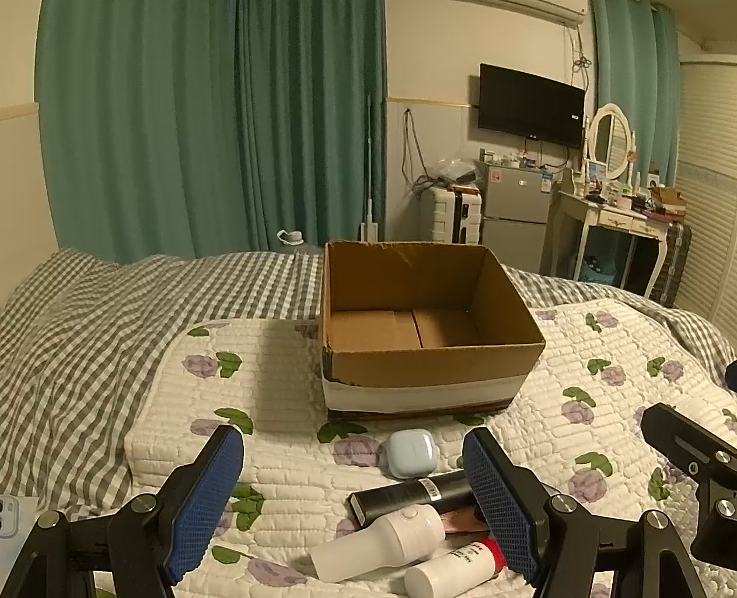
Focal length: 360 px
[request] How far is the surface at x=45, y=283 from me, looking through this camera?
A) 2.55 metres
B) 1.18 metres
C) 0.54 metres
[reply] C
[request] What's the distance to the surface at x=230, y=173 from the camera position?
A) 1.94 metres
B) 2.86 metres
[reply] A
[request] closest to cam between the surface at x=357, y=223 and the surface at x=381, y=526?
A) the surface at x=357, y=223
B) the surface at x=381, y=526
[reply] B
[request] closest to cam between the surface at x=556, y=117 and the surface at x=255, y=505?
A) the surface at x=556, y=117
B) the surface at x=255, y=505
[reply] B
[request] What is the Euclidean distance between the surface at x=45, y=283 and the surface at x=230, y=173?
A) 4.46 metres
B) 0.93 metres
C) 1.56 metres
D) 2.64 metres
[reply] C
